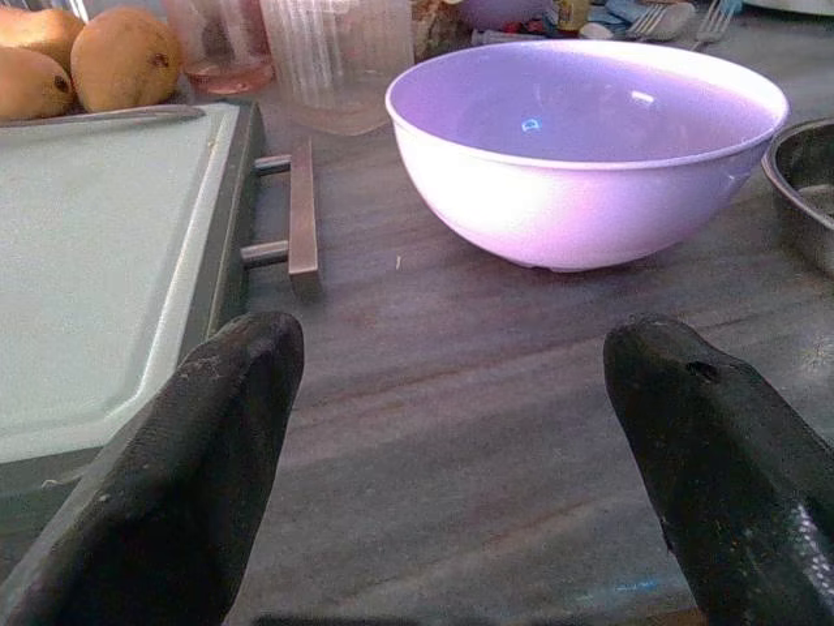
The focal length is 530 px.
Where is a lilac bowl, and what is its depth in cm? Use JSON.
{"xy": [585, 144], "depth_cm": 24.3}
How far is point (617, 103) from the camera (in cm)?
23.8
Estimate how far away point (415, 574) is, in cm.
11.8
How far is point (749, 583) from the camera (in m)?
0.061
